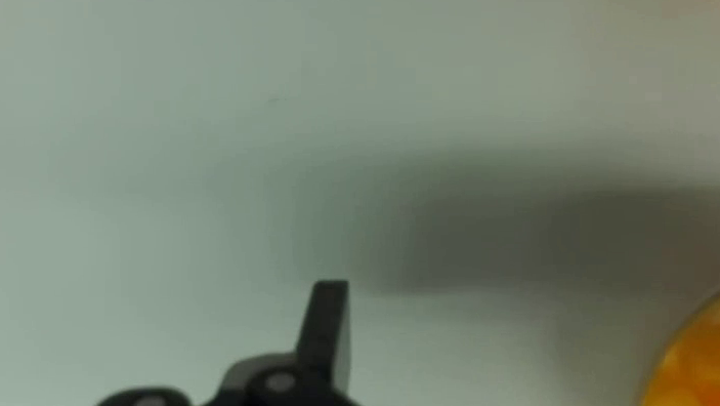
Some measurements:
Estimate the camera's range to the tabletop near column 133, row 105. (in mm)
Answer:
194mm from the camera.
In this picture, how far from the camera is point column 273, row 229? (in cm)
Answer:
Depth: 19cm.
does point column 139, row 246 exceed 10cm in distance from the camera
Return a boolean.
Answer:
True
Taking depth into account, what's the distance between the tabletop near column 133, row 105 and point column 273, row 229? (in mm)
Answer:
I'd say 47mm.
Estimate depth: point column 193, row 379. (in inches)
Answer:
It's 8in away.
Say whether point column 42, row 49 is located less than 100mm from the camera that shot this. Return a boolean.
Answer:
False
